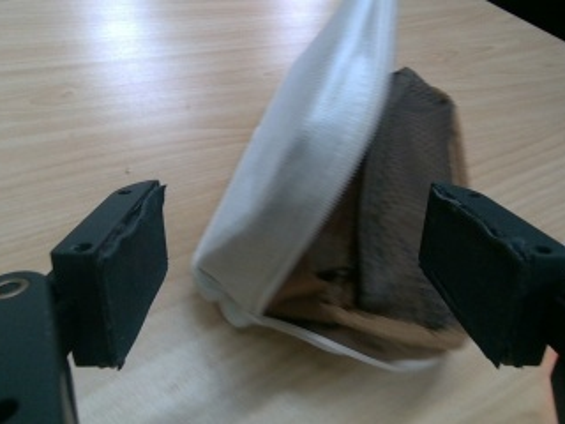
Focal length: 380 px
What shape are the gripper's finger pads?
They are blocky and roughly rectangular.
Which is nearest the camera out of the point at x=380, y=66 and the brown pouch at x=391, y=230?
The point at x=380, y=66
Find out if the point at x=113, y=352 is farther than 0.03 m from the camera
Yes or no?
Yes
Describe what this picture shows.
Two dark gripper fingers are positioned on either side of an open fabric item with a pale flap and a brown inside, resting on a table.
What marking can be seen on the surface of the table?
The table has a light wood-grain pattern.
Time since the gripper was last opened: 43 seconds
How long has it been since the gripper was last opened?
43 seconds
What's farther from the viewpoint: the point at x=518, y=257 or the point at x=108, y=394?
The point at x=108, y=394
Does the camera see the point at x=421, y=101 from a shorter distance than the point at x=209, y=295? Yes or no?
No
